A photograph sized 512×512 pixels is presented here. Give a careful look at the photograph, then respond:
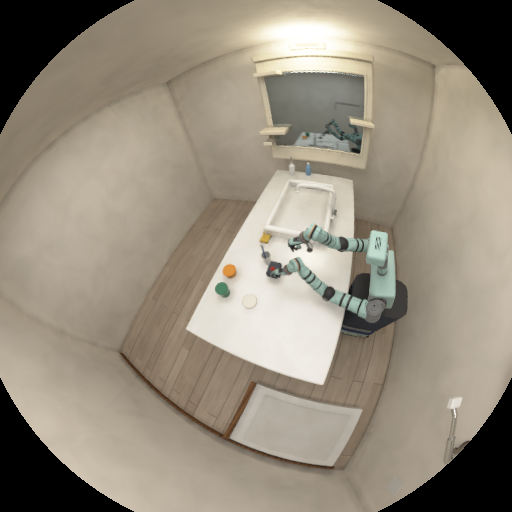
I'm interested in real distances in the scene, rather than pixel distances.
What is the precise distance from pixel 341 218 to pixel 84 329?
10.767 ft

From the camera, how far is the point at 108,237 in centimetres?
154.9

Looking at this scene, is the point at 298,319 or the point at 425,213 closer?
the point at 298,319

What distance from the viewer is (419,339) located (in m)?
0.863

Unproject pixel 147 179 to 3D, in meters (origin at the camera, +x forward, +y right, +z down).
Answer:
(1.863, -1.499, -1.057)

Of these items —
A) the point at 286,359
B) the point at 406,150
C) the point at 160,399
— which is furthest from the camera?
the point at 160,399

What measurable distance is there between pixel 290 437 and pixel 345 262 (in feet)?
5.641

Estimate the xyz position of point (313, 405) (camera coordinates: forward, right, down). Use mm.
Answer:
(1106, 541, 1408)

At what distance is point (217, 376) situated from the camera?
1.505m

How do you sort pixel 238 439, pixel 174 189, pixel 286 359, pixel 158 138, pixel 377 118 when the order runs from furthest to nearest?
pixel 174 189 → pixel 158 138 → pixel 377 118 → pixel 238 439 → pixel 286 359

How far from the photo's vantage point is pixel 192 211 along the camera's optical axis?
288.4 centimetres

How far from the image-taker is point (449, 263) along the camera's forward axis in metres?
0.711

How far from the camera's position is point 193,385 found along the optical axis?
1.461 m

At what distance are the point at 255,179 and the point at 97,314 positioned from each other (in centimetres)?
310.5

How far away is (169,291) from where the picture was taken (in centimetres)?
224.9

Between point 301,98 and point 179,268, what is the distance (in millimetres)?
2735

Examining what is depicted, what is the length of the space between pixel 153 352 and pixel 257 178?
3000 mm

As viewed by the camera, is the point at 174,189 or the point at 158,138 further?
the point at 174,189

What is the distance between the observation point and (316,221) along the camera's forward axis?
1.437m

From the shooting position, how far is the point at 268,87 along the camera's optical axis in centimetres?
113.0

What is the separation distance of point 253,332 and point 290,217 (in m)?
1.037

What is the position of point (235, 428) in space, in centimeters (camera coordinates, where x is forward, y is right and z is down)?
(106.6, -20.4, 171.4)

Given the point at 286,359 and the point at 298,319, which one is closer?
the point at 286,359
